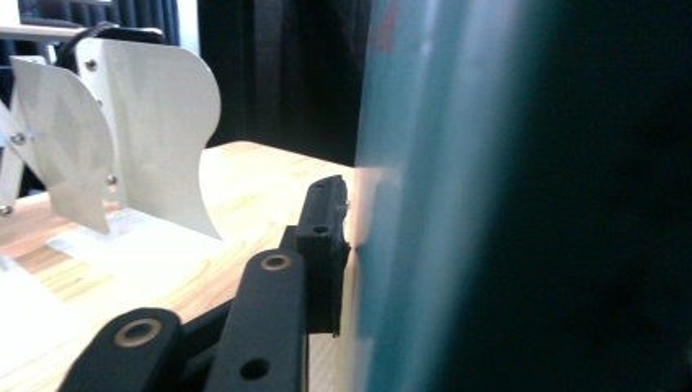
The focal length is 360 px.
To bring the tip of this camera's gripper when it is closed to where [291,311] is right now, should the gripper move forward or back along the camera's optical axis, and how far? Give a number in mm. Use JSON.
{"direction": "back", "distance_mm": 48}

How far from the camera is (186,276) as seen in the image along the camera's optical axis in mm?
291

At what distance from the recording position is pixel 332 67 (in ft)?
4.663

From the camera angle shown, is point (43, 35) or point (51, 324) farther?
point (43, 35)

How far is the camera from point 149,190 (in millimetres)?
360

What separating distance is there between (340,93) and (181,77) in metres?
1.184

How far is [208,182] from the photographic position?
47.2cm

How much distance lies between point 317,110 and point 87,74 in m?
1.224

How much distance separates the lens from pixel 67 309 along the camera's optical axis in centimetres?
24.6

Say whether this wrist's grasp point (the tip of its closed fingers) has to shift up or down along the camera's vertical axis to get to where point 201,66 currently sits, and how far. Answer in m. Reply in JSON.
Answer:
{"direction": "up", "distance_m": 0.114}

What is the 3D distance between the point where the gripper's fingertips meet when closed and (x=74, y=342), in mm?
228

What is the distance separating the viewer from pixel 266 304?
6.7 cm

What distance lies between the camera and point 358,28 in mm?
1325

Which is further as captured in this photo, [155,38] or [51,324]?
[155,38]

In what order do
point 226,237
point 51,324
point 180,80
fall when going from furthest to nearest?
point 226,237 → point 180,80 → point 51,324

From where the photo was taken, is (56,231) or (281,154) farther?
(281,154)

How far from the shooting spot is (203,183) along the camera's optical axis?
1.530 ft

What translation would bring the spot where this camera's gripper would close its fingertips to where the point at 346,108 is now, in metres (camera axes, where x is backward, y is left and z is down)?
(-1.324, 0.007, -0.364)

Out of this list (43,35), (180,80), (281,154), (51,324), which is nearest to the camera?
(51,324)

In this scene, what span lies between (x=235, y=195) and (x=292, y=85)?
1189mm

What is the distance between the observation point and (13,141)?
285 mm

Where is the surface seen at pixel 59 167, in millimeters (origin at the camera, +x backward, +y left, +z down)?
(-294, 240, -24)

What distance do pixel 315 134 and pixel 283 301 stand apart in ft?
4.946

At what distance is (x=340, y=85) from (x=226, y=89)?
0.451 m

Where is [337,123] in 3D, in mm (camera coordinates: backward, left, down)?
(-1479, 38, -305)

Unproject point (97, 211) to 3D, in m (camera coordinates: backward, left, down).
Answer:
(-0.295, 0.209, 0.013)

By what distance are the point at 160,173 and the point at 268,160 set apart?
235mm
